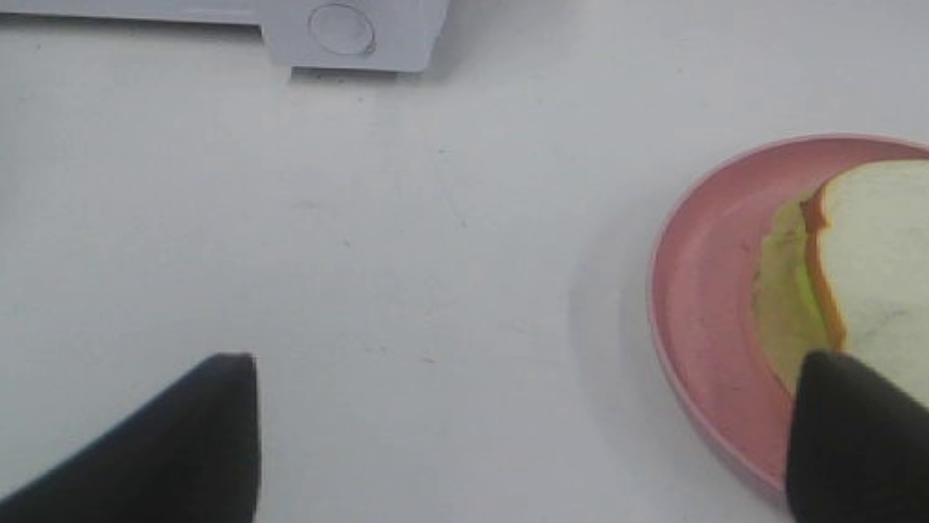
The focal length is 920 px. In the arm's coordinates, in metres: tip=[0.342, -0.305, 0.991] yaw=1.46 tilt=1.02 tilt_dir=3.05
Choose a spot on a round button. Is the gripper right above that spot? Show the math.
Round button: pixel (340, 30)
Spot straight below the gripper: below the picture
Error right in the picture: about -0.104 m
Error up in the picture: about 0.328 m
Picture right, in the arm's axes = (cos(yaw), sin(yaw)) = (cos(1.46), sin(1.46)) = (0.111, 0.994)
Picture up, in the arm's axes = (-sin(yaw), cos(yaw)) = (-0.994, 0.111)
Move = error right * picture right + error up * picture up = -0.104 * (0.111, 0.994) + 0.328 * (-0.994, 0.111) = (-0.338, -0.067) m
Goal = tip + move = (0.342, -0.305) + (-0.338, -0.067) = (0.004, -0.372) m
Distance to move = sqrt((-0.338)^2 + (-0.067)^2) = 0.345 m
Lined up (within 0.02 m)? 0.345 >= 0.02, so no
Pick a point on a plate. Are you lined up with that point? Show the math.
Plate: pixel (734, 398)
Spot straight below the gripper: below the picture
Error right in the picture: about 0.087 m
Error up in the picture: about 0.120 m
Picture right, in the arm's axes = (cos(yaw), sin(yaw)) = (cos(1.46), sin(1.46)) = (0.111, 0.994)
Picture up, in the arm's axes = (-sin(yaw), cos(yaw)) = (-0.994, 0.111)
Move = error right * picture right + error up * picture up = 0.087 * (0.111, 0.994) + 0.120 * (-0.994, 0.111) = (-0.110, 0.100) m
Goal = tip + move = (0.342, -0.305) + (-0.110, 0.100) = (0.232, -0.205) m
Distance to move = sqrt((-0.110)^2 + 0.100^2) = 0.149 m
Lined up (within 0.02 m)? 0.149 >= 0.02, so no
